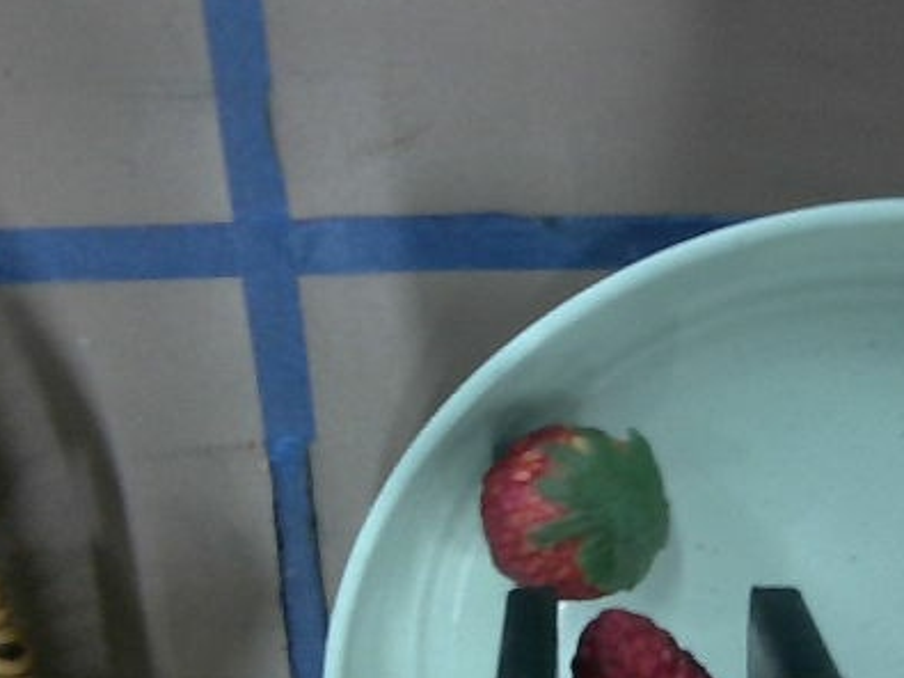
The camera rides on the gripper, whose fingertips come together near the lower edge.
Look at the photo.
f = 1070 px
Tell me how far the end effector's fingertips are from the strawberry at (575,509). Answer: approximately 2.6 cm
